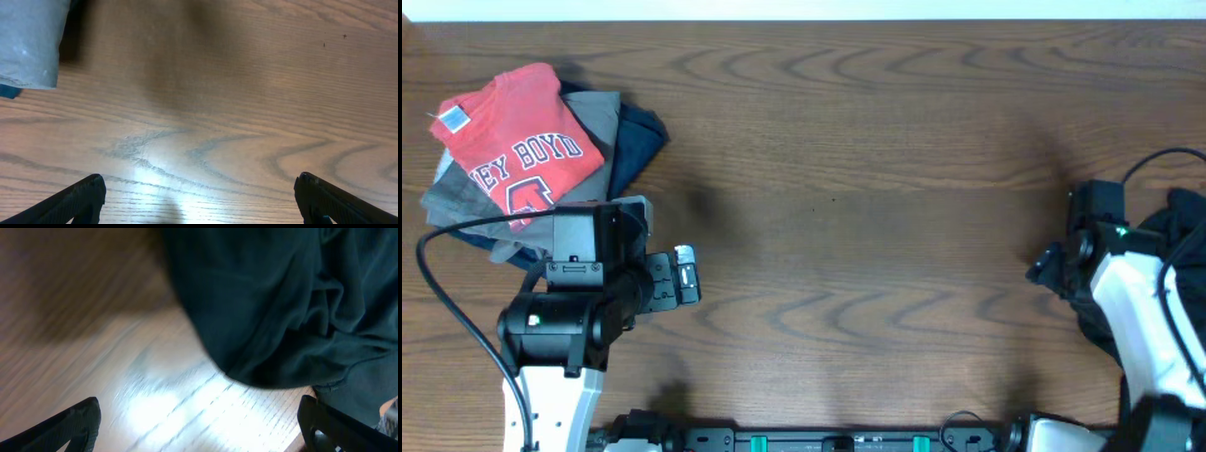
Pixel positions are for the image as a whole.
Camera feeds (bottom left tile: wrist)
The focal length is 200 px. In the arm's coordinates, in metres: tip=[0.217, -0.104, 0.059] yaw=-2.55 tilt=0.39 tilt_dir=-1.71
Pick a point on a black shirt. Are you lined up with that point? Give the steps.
Black shirt: at (280, 302)
Spot straight below the gripper: (174, 370)
Error right in the image ≈ 0.090 m
Error up in the image ≈ 0.055 m
Image right, in the arm's axes = (cos(yaw), sin(yaw)) = (cos(-2.55), sin(-2.55)) = (-0.830, -0.558)
Image up, in the arm's axes = (-sin(yaw), cos(yaw)) = (0.558, -0.830)
Move = error right × image right + error up × image up = 0.090 × (-0.830, -0.558) + 0.055 × (0.558, -0.830) = (-0.044, -0.096) m
Target = tip + move = (0.217, -0.104) + (-0.044, -0.096) = (0.173, -0.200) m
Distance to move = √((-0.044)² + (-0.096)²) = 0.106 m
Lined up (within 0.02 m)? 0.106 ≥ 0.02, so no
